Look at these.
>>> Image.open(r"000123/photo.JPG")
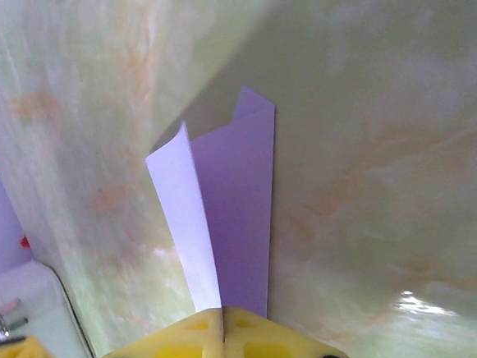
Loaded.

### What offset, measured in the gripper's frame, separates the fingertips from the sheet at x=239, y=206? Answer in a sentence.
Shift 7 millimeters right, 14 millimeters up and 48 millimeters forward.

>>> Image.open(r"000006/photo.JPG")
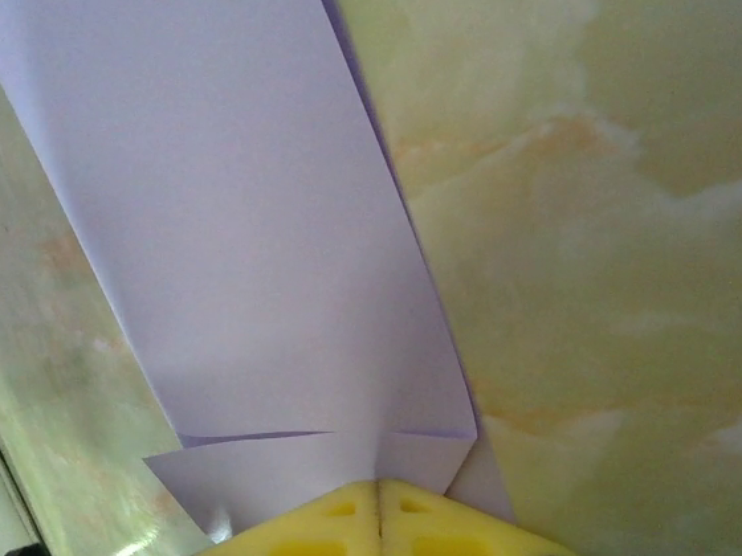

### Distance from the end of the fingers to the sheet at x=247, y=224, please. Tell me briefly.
Close to 56 millimeters.

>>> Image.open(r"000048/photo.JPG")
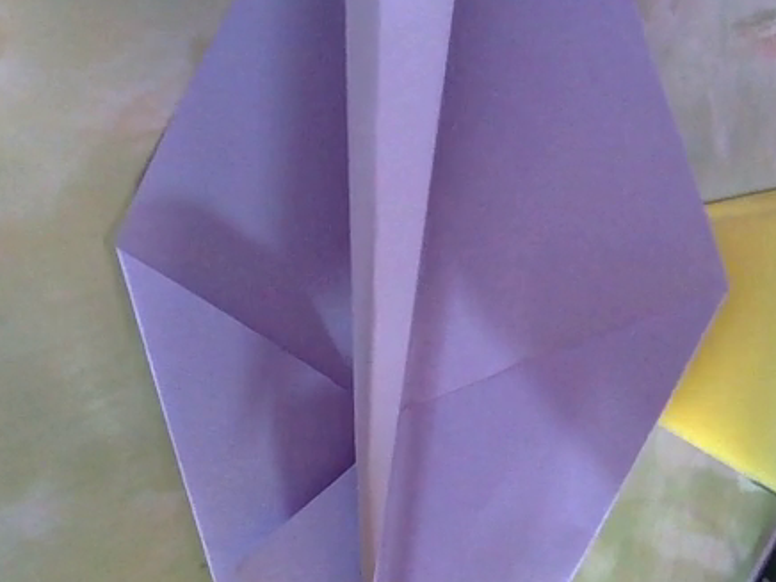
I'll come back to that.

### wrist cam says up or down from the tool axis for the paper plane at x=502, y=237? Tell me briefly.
Up, in its own frame.

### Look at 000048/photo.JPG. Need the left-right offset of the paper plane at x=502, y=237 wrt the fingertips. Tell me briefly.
About 16 millimeters right.

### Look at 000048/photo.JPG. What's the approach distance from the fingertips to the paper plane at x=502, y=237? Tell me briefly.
About 11 millimeters, forward only.

